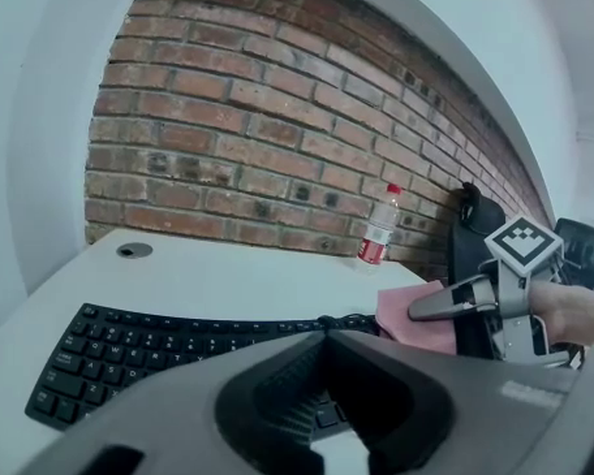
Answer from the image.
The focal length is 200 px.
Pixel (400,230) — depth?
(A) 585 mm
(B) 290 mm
A

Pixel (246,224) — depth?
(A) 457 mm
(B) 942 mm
A

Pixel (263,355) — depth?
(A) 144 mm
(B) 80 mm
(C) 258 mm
B

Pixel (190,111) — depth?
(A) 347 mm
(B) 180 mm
A

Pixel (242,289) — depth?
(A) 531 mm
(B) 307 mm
B

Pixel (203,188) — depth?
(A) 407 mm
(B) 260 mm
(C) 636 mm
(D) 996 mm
A

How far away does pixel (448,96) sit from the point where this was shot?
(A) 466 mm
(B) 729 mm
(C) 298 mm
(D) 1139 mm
A

